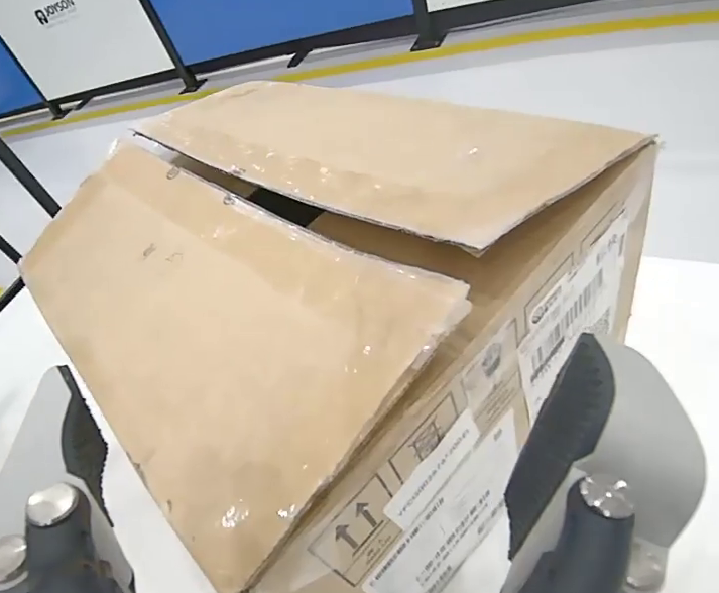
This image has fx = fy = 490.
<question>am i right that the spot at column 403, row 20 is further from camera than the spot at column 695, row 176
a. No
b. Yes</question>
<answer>b</answer>
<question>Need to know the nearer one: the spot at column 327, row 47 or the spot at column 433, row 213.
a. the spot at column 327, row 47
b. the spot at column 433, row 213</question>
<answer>b</answer>
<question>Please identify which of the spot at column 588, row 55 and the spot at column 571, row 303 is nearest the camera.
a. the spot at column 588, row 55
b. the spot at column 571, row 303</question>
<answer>b</answer>
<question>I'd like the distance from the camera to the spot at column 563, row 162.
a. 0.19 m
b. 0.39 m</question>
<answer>a</answer>
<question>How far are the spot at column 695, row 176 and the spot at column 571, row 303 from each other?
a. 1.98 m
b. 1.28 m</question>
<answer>b</answer>
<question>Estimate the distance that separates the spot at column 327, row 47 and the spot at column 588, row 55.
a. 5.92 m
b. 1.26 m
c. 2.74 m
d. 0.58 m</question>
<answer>b</answer>
